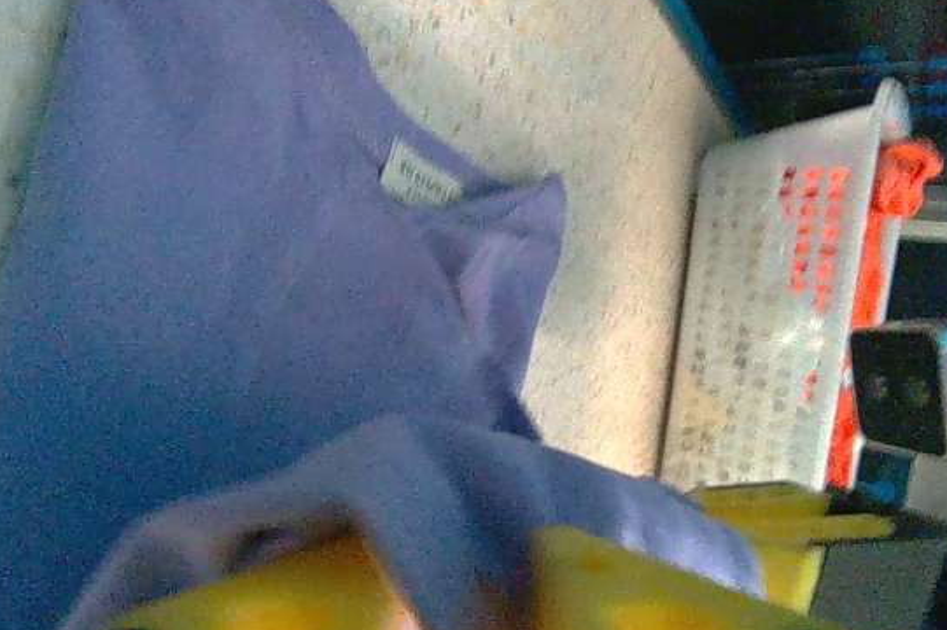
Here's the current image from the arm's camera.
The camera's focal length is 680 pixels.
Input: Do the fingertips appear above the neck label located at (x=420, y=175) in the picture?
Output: No.
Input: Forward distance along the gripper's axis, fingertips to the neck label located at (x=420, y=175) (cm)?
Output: Estimated 15.4 centimetres.
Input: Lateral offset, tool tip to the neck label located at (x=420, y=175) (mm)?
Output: 17 millimetres left to line up with the neck label located at (x=420, y=175).
